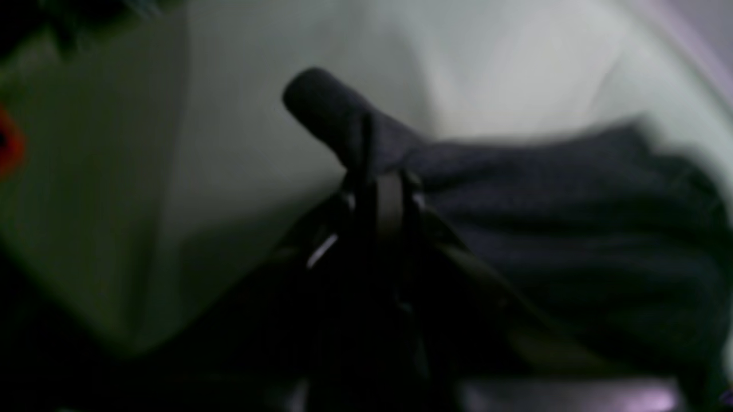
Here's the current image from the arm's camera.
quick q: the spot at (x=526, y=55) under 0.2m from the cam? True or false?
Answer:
false
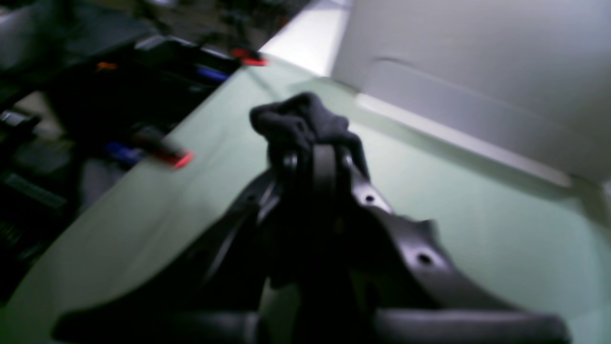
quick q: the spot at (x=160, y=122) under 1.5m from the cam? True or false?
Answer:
true
